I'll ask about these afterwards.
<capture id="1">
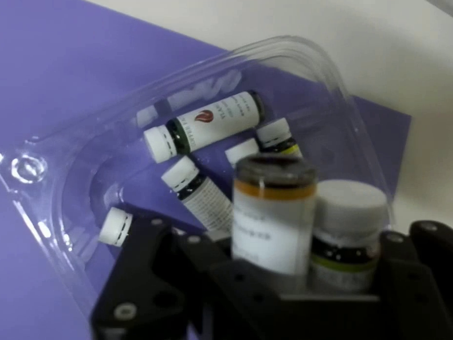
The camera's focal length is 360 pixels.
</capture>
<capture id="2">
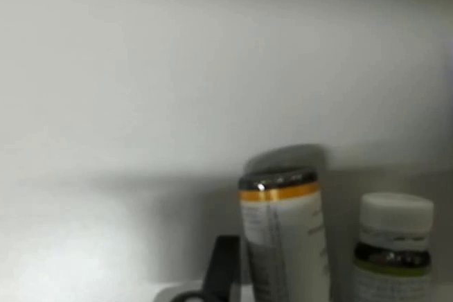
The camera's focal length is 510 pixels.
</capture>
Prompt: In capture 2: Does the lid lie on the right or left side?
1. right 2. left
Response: 1. right

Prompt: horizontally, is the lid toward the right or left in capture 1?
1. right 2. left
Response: 2. left

